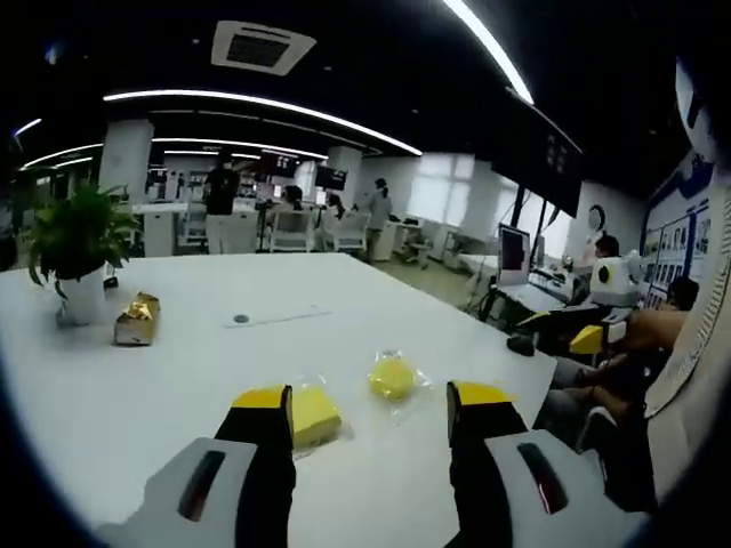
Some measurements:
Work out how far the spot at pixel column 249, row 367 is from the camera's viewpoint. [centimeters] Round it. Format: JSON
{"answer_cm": 38}

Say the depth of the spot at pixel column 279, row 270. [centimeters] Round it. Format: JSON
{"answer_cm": 92}

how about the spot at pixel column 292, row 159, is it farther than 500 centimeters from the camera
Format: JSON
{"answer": false}

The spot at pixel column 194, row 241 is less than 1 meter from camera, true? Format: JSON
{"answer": false}

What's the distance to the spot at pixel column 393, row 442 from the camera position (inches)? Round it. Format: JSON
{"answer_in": 12}

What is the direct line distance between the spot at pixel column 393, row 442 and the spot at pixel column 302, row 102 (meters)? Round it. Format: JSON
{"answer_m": 4.70}

